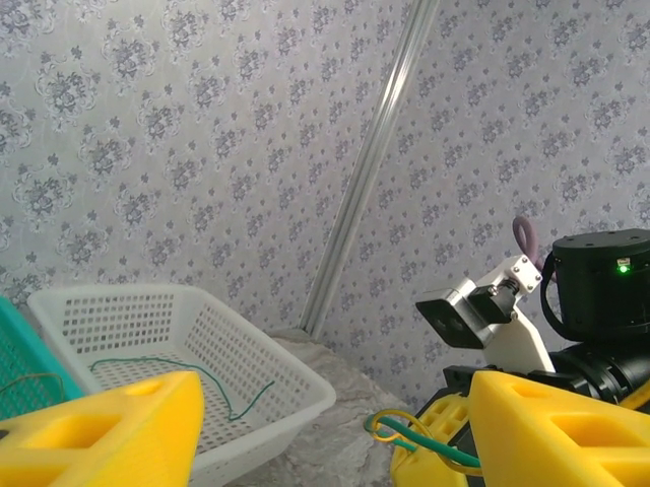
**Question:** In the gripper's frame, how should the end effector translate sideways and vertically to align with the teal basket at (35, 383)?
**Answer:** Left: 29.0 centimetres, down: 21.5 centimetres.

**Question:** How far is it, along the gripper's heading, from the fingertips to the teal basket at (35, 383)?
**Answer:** 21.5 centimetres.

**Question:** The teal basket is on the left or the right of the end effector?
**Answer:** Left.

